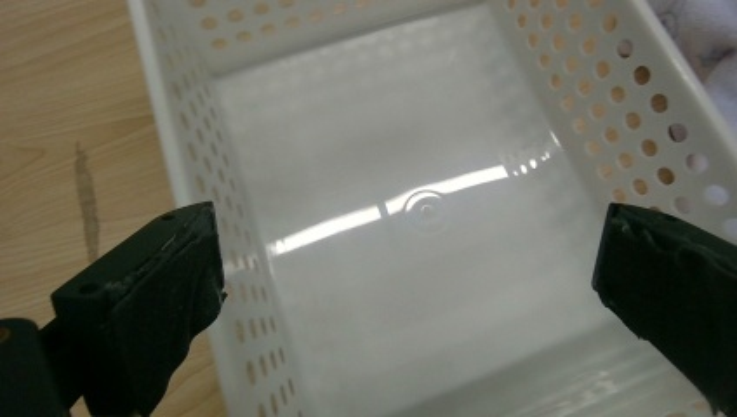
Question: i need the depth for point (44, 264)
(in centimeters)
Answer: 20.8 centimeters or so.

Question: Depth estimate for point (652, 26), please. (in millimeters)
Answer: Maybe 161 millimeters.

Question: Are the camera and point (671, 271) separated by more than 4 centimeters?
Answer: yep

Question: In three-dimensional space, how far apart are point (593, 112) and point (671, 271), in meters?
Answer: Somewhere around 0.161 meters.

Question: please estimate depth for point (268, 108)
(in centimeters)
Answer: Close to 23.4 centimeters.

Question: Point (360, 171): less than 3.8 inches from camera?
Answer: nope

